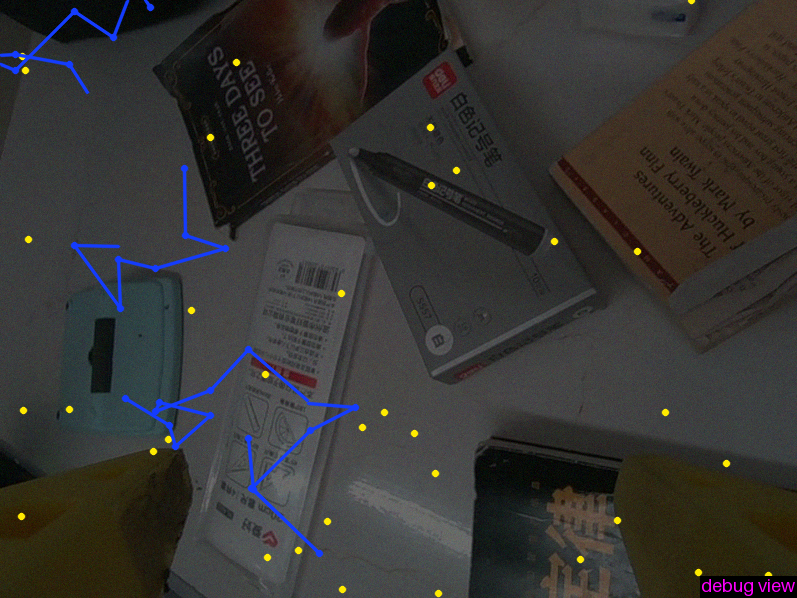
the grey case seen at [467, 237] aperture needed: 3.2 in
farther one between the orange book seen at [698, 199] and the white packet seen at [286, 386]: The white packet
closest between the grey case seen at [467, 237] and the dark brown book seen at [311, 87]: The grey case
